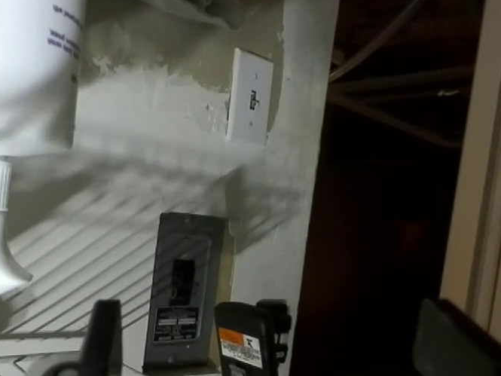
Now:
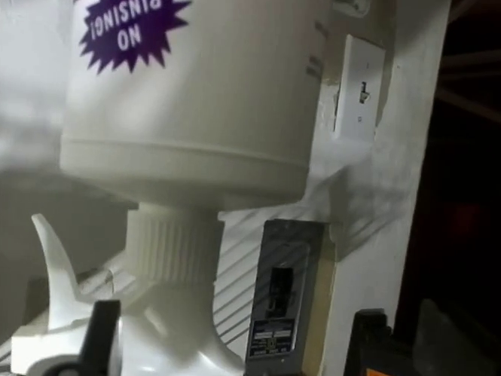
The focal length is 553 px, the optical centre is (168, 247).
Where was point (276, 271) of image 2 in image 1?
[177, 262]
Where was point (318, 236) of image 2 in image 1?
[219, 231]
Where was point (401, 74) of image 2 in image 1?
[291, 86]
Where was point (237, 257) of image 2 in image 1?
[134, 246]
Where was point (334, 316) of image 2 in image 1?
hidden
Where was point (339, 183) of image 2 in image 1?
[234, 181]
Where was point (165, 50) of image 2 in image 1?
out of view
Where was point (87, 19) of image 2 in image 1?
out of view
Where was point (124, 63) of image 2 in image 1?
out of view
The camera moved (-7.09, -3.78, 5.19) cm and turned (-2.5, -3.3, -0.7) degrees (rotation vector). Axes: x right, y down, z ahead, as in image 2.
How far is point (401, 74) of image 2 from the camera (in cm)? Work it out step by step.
Same point in image 1: (291, 86)
Lens distortion: small
Corrected for the turn = (291, 86) rotated by (2.5, 3.3, 0.7) degrees = (329, 59)
Shift in x = 329 - 401 = -72 px
Pixels from centre = 329 - 168 = 161 px
Depth = (focal length * move right - pixels from centre * move ahead) / shift = (553 * (-7.09) - 161 * 5.19) / (-72) = (-3920.77 - 835.59) / (-72) = -4756.36 / (-72) = 66.1 cm
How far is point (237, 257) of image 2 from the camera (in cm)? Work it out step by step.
Same point in image 1: (134, 246)
Lens distortion: small
Corrected for the turn = (134, 246) rotated by (2.5, 3.3, 0.7) degrees = (166, 222)
Shift in x = 166 - 237 = -71 px
Pixels from centre = 166 - 168 = -2 px
Depth = (focal length * move right - pixels from centre * move ahead) / shift = (553 * (-7.09) - (-2) * 5.19) / (-71) = (-3920.77 - (-10.38)) / (-71) = -3910.39 / (-71) = 55.1 cm
